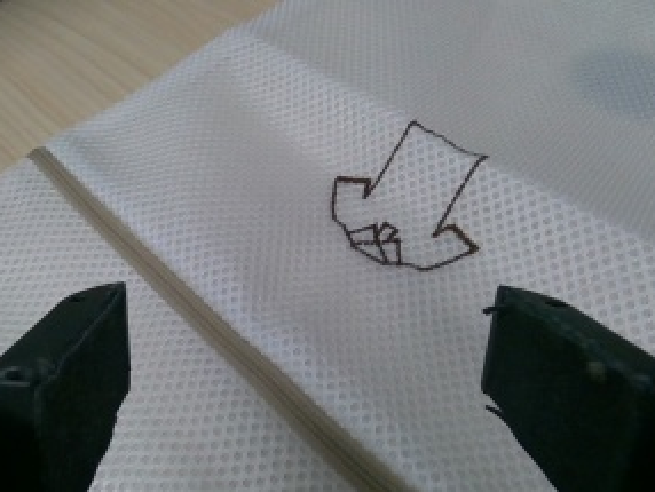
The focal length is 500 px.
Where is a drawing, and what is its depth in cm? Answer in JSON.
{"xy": [411, 243], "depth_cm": 19.1}
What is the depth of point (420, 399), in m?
0.156
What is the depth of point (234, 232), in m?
0.202
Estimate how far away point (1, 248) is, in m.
0.206
